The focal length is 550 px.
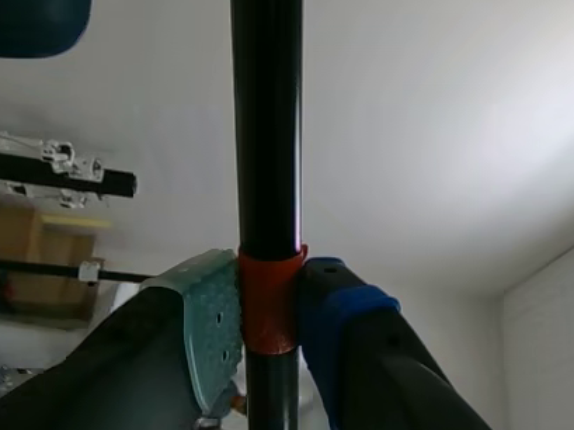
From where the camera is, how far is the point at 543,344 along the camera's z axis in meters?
2.39

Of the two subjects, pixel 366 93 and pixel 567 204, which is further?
pixel 567 204

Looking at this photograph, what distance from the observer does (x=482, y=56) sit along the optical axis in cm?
140.9

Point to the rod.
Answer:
(265, 93)

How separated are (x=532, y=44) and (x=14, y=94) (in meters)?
1.47

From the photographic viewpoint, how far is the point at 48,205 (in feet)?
7.56

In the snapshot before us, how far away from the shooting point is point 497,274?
102.01 inches

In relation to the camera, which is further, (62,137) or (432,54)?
(62,137)

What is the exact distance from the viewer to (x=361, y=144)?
1799mm

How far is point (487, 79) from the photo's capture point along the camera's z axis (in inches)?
57.97

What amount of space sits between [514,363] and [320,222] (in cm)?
126.5

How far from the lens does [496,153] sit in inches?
69.34

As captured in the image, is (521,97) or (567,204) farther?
(567,204)

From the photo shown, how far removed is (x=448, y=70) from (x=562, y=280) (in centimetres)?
132.3

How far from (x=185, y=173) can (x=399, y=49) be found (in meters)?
0.92

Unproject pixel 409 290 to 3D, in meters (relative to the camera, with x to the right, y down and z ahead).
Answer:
(0.645, 0.396, 2.852)

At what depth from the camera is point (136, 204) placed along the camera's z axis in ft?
7.38

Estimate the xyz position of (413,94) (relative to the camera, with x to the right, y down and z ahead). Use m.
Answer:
(0.358, -0.338, 1.564)
